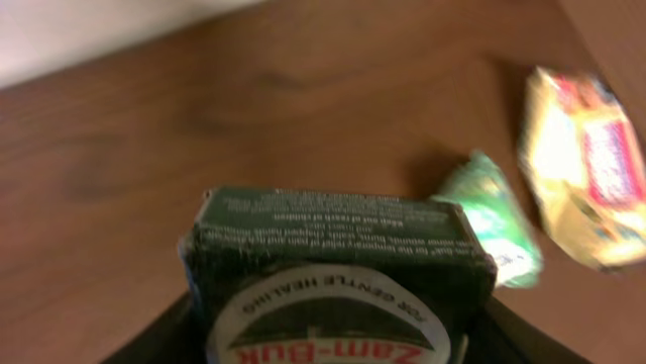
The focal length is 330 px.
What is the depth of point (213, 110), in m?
0.28
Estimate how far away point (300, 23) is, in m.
0.31
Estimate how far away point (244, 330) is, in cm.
7.0
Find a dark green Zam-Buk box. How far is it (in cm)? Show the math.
Pixel: (338, 252)
Edges: (187, 275), (496, 275)
Size in pixels = 496 - 187 = 309 px
Real size ≈ 6.3 cm
Depth = focal length * real size / size in pixels = 330 * 6.3 / 309 = 6.7 cm
